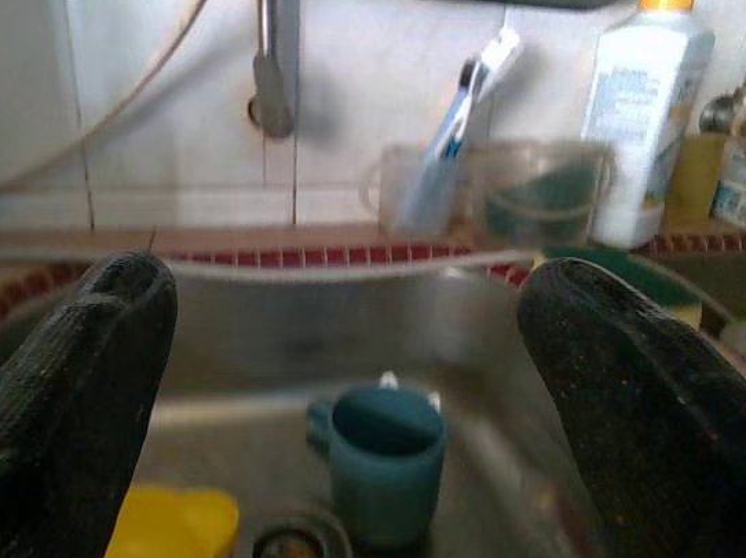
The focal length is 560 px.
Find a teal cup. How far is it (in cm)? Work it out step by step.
Pixel: (380, 437)
Endpoints: (377, 388), (377, 547)
Apparent size = 547 - 388 = 159 px
Physical size ≈ 10.8 cm
Depth = focal length * physical size / apparent size = 560 * 10.8 / 159 = 38.0 cm
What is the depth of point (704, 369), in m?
0.07
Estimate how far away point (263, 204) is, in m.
0.53
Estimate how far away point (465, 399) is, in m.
0.49
